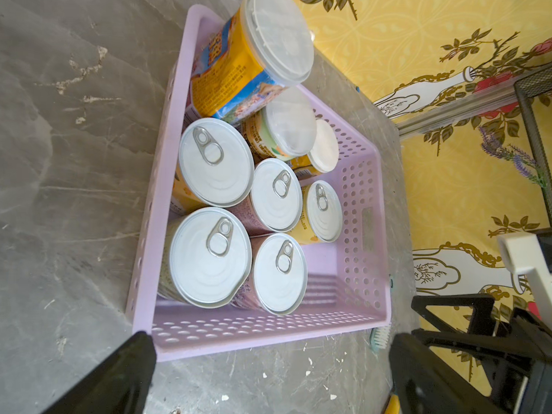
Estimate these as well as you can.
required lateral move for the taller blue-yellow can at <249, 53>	Left.
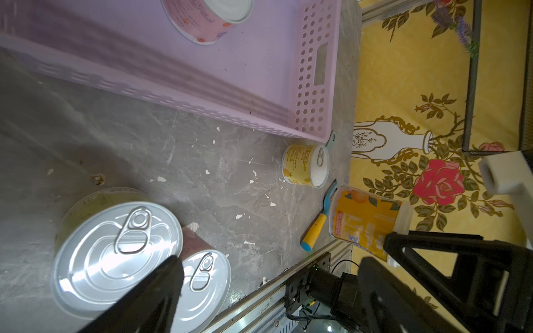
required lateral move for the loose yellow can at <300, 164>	Right.
